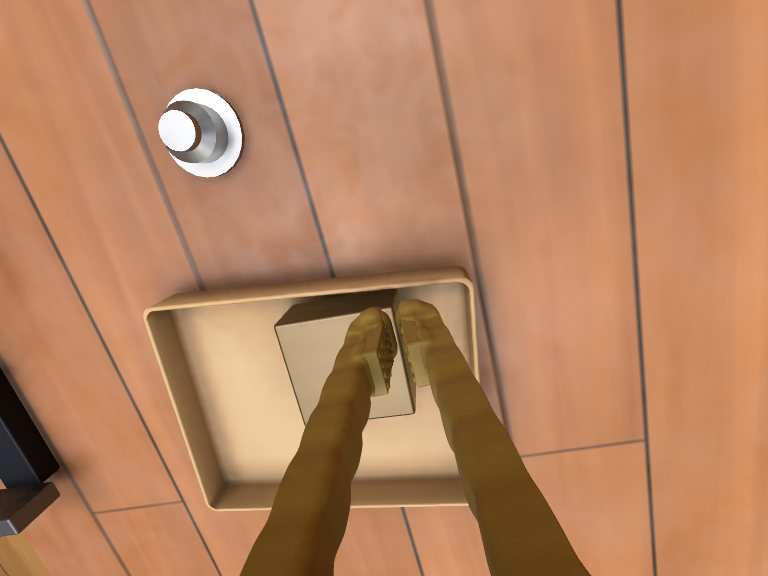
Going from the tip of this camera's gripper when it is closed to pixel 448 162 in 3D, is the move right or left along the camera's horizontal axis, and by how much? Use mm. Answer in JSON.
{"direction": "right", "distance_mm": 31}

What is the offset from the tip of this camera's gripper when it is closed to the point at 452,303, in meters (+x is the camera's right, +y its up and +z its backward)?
(0.037, 0.010, -0.067)

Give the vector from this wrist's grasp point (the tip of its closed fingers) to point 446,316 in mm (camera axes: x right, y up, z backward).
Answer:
(34, 1, -70)

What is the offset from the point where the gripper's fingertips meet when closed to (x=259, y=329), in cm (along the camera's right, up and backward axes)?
(-8.9, -0.8, -8.4)

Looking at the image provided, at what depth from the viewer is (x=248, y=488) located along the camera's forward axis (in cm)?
29.2

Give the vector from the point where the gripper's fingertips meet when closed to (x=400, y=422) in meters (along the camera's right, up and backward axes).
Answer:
(0.006, -0.075, -0.097)

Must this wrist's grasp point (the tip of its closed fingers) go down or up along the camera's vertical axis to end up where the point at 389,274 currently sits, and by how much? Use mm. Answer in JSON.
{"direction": "up", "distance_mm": 28}

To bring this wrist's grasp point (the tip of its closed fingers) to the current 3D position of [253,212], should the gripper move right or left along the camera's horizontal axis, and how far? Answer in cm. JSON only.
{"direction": "left", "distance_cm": 8.7}

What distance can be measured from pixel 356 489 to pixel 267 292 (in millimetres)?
160

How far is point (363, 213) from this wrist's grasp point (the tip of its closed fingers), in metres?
0.09

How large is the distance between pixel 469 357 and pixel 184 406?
19.5 centimetres

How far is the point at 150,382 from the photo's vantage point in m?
0.28

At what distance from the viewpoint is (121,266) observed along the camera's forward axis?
257 millimetres

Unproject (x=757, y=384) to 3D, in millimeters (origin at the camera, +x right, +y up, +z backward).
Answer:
(237, -61, -242)

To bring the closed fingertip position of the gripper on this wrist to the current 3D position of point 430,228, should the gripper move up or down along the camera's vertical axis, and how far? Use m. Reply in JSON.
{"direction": "up", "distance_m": 0.055}

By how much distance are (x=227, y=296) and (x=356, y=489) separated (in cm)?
16.7

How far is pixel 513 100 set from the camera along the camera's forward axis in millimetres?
206

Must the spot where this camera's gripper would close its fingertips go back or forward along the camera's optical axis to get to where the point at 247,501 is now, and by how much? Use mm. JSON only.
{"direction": "forward", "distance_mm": 108}

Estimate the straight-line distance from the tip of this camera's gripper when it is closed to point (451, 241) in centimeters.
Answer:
8.4

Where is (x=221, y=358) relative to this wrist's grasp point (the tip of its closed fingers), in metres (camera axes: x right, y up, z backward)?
(-0.119, -0.030, -0.094)
